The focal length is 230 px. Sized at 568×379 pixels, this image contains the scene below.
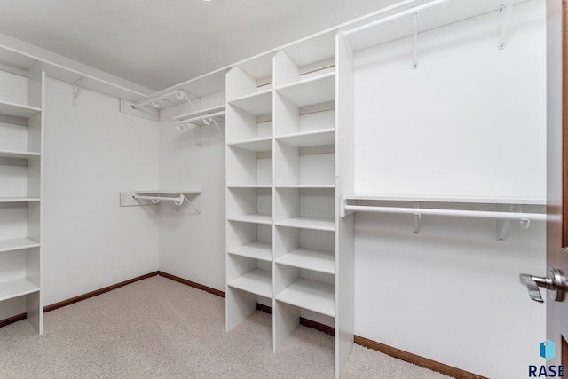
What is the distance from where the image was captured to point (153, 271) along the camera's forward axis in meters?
2.93

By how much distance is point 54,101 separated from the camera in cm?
212

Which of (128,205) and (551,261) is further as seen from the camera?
(128,205)

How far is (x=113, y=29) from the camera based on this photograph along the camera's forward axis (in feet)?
5.63

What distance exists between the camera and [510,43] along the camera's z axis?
50.4 inches

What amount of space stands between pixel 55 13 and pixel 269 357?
275 centimetres

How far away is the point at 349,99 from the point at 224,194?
1.50 metres

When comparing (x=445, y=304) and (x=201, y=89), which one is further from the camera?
(x=201, y=89)

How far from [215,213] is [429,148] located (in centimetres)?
201

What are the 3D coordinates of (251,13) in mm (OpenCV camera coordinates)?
(-219, -1189, 1565)

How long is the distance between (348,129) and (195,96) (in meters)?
1.79

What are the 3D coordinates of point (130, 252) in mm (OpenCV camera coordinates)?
(-1786, 735, 2699)

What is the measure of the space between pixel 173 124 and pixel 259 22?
4.84ft

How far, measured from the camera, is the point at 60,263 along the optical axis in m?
2.18

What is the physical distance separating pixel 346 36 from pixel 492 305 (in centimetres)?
185

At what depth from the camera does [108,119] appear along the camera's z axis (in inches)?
98.4

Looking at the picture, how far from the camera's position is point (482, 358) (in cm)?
136

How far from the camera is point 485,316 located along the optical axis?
135 centimetres

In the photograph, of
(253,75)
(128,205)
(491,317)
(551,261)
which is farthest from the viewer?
(128,205)

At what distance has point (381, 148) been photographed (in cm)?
163

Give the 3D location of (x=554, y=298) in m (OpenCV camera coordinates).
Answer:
(0.64, 0.26, 0.55)

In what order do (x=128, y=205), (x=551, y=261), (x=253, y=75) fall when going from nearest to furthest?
(x=551, y=261) < (x=253, y=75) < (x=128, y=205)
